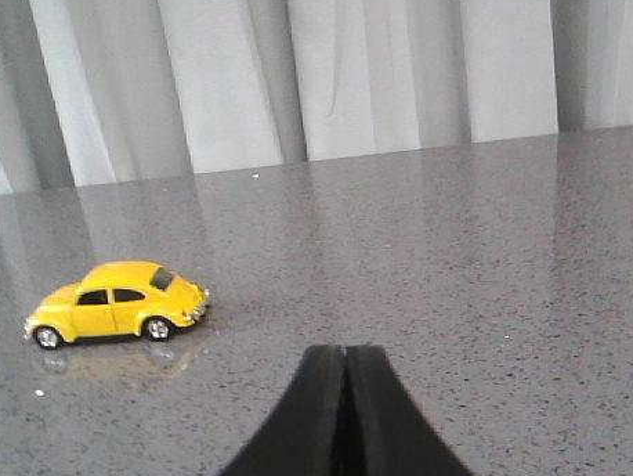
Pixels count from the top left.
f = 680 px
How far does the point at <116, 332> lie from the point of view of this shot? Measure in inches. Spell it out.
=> sixteen inches
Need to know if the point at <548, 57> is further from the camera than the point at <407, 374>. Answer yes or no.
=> yes
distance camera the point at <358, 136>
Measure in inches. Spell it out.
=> twenty-nine inches
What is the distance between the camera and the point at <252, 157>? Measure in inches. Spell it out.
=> thirty inches
